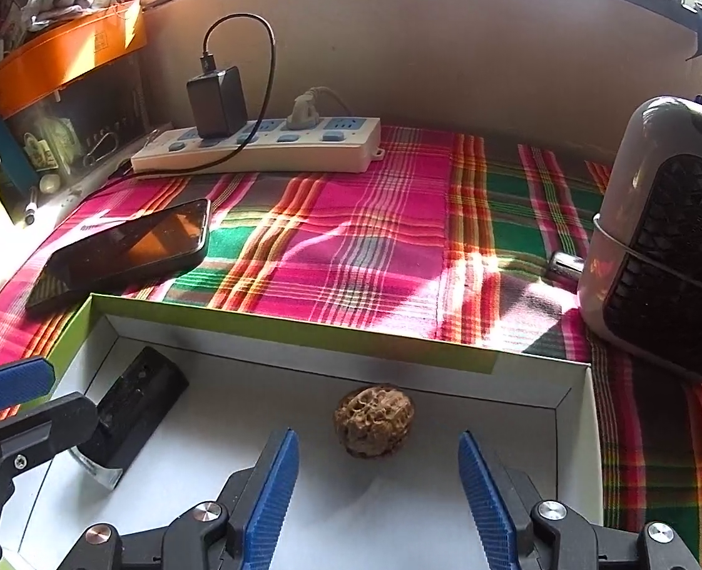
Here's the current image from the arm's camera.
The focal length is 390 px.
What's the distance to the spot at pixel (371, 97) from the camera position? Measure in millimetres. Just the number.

412

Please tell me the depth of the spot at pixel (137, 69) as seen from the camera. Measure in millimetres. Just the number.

430

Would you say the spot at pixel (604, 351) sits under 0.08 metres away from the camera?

No.

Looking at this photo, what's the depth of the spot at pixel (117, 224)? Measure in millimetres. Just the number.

273

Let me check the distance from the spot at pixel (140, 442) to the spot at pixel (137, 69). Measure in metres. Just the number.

0.526

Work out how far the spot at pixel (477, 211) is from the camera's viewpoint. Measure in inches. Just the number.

10.5

